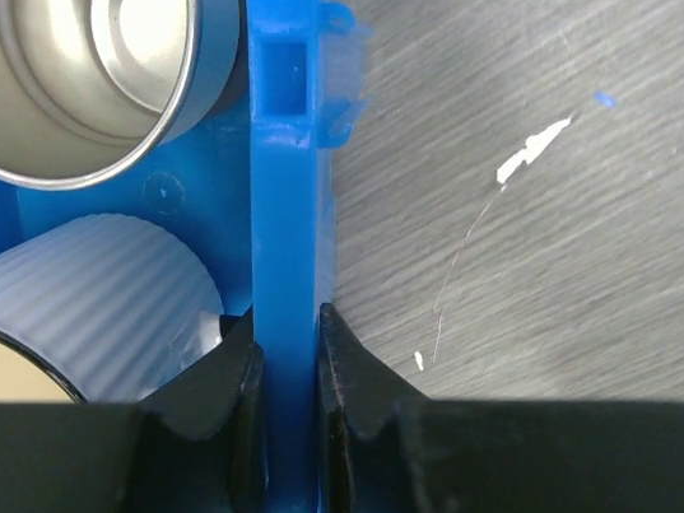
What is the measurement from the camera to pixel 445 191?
20.0cm

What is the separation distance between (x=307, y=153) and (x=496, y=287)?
135 millimetres

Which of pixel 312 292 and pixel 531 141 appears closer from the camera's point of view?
pixel 312 292

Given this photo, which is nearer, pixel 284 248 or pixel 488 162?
pixel 284 248

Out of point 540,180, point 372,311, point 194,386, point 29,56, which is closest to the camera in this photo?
point 194,386

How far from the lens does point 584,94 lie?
0.18m

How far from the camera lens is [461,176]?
0.20 meters

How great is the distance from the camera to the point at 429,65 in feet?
0.61

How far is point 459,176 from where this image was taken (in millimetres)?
198

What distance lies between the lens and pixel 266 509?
11.3cm

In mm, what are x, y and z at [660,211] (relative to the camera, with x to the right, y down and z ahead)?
(108, -15, 195)

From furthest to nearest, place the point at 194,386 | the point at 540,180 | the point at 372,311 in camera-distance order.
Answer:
1. the point at 372,311
2. the point at 540,180
3. the point at 194,386

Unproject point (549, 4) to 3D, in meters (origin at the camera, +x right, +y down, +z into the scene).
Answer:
(0.065, -0.079, 0.176)

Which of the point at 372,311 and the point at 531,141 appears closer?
the point at 531,141

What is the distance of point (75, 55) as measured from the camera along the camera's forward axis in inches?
7.05

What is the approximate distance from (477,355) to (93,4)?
190mm

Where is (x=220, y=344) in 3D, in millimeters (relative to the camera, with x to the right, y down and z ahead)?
(-24, 17, 108)

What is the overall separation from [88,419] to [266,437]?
0.263 feet

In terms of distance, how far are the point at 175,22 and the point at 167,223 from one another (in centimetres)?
7.5

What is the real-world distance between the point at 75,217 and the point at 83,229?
0.03 metres

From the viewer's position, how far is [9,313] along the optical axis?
0.461ft

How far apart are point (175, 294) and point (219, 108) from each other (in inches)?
2.69

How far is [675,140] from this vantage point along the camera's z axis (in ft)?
0.61
